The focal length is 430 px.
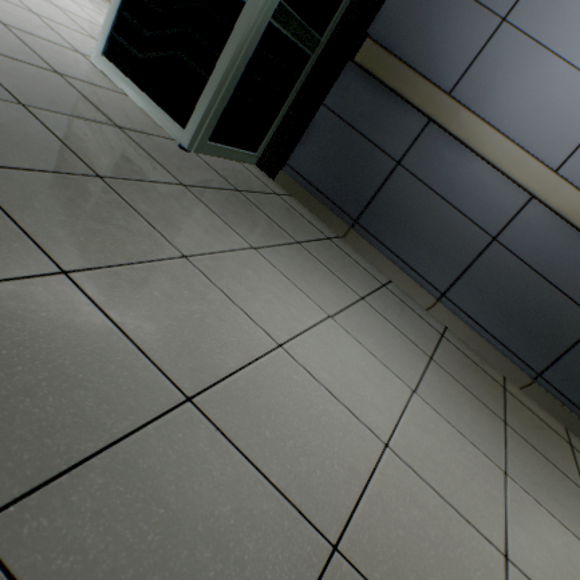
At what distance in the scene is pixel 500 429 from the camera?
2.06 meters

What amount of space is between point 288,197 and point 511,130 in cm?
152

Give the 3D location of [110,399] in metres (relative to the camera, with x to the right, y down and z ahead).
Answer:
(-0.40, 0.25, 0.96)

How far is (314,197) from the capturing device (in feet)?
10.6

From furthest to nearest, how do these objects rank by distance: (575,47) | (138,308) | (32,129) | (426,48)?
(426,48)
(575,47)
(32,129)
(138,308)

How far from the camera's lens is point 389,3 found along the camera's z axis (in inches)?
111

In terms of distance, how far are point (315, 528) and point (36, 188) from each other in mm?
1347

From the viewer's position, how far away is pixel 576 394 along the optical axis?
2.65 m

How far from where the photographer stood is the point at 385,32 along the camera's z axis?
286cm

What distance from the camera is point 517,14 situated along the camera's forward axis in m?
2.52

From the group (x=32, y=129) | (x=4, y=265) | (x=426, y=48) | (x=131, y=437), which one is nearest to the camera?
(x=131, y=437)

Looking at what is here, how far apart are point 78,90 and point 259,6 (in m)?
1.06

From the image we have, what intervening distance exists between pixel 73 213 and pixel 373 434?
48.8 inches

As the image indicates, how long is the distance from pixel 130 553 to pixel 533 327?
2.73 metres

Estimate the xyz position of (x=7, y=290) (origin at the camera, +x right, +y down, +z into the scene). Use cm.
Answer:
(-67, 0, 106)

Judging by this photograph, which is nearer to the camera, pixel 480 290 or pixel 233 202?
pixel 233 202

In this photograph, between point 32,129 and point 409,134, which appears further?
point 409,134

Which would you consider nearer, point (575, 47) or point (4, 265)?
point (4, 265)

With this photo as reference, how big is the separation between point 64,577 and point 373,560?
678mm

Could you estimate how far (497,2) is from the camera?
8.39 feet

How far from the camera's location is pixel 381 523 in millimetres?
1108

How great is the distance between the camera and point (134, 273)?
4.56 feet

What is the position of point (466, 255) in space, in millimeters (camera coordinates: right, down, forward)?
(1190, -227, 2829)
